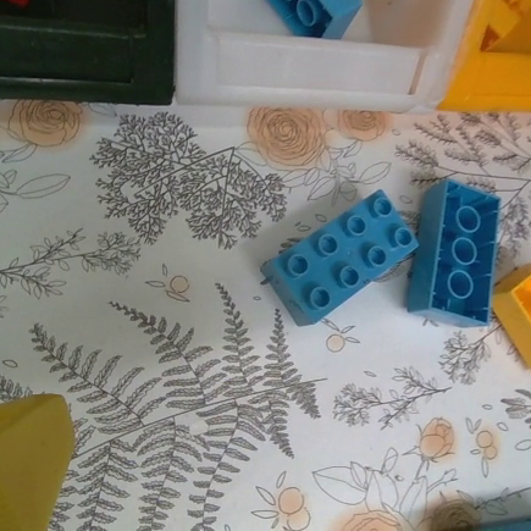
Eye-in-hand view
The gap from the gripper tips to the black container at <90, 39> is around 0.149 meters.
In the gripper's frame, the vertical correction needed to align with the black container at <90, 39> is 0.062 meters up.
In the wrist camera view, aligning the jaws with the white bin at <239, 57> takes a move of 0.025 meters left and 0.054 meters up.
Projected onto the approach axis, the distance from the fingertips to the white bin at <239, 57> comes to 0.129 meters.
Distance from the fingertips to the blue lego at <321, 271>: 0.109 meters.
